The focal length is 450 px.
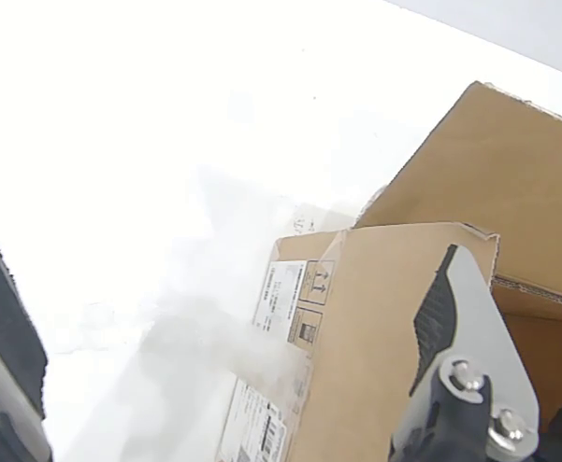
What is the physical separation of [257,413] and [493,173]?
0.835 ft

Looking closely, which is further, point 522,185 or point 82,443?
point 82,443

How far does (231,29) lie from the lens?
0.47 m

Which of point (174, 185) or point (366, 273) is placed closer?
point (366, 273)

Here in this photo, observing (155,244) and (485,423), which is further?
(155,244)

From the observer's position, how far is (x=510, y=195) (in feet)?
0.99

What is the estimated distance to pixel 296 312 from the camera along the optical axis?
0.36 m

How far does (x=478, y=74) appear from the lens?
0.57 m

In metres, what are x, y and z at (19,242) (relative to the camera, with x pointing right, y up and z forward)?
(-0.241, -0.011, 0.383)

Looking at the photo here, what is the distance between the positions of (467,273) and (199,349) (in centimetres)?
35.9

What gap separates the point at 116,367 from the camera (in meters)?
0.41

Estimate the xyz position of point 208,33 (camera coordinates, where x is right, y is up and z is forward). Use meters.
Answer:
(-0.075, 0.207, 0.457)

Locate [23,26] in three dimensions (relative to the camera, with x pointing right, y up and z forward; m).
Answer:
(-0.245, 0.197, 0.392)

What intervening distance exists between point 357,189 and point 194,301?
21.6cm

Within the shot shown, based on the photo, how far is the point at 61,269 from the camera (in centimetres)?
39.5

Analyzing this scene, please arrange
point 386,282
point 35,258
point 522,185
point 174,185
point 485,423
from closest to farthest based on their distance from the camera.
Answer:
point 485,423 → point 386,282 → point 522,185 → point 35,258 → point 174,185

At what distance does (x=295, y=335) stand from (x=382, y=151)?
10.28 inches

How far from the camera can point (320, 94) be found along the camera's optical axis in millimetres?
498

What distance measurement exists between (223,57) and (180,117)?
0.264 feet

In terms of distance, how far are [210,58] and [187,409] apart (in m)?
0.36

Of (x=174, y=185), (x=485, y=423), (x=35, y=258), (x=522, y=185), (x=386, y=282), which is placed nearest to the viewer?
(x=485, y=423)

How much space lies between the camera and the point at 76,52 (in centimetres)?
40.9

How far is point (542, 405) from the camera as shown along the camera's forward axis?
0.48 m
